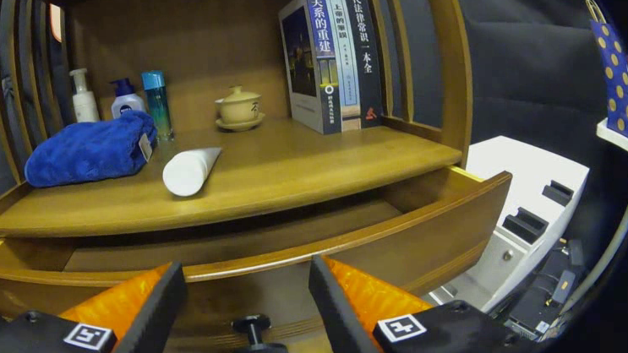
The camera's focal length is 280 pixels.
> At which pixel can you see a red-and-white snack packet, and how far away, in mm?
I'd need a view that shows the red-and-white snack packet, and this one doesn't.
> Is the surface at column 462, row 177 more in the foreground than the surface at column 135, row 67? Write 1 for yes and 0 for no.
1
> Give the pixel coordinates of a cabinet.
column 201, row 51
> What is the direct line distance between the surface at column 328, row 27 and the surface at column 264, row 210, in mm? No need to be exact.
319 mm
